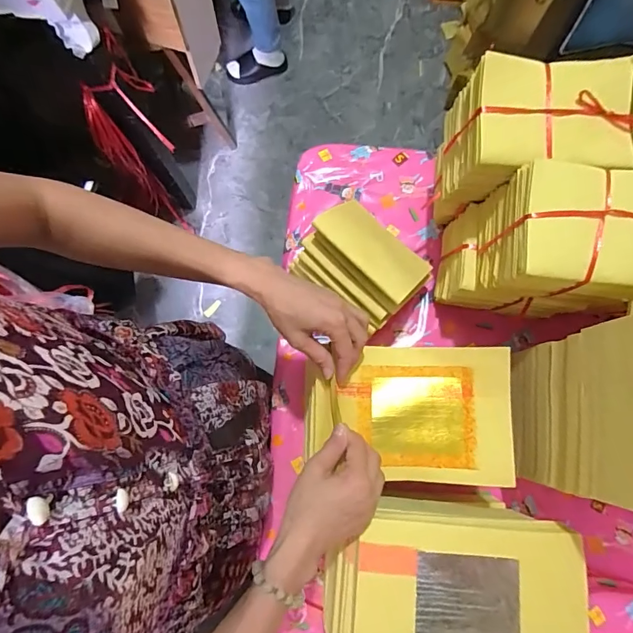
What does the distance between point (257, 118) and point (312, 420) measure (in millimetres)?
1364

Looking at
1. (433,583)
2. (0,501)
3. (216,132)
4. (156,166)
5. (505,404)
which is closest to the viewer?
(0,501)

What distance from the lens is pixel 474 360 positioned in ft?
1.587

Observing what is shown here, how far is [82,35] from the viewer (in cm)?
77.1

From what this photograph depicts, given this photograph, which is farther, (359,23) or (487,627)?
(359,23)

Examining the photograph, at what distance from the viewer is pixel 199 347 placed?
1.603ft

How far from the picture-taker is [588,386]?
0.401 metres

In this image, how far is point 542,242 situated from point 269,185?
1194mm

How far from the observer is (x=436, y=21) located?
60.97 inches

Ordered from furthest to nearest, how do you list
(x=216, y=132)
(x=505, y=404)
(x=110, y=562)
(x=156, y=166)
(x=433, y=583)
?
(x=216, y=132) > (x=156, y=166) > (x=505, y=404) > (x=433, y=583) > (x=110, y=562)

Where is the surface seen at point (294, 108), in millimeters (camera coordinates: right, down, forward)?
(-82, -771, 1551)

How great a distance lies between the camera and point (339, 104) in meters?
1.555

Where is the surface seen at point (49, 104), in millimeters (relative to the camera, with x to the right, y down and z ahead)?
(-600, -476, 955)

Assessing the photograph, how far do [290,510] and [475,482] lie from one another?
0.223 meters

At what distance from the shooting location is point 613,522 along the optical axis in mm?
593

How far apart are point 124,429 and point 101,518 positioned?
50 mm

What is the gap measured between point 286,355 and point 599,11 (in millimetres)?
1094

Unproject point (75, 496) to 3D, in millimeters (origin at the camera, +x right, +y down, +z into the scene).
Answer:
(-124, 92, 217)

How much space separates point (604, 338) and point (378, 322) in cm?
26.5

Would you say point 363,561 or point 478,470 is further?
point 478,470

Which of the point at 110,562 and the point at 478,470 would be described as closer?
the point at 110,562

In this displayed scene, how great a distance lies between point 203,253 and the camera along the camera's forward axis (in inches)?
16.21

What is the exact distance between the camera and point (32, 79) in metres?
0.897
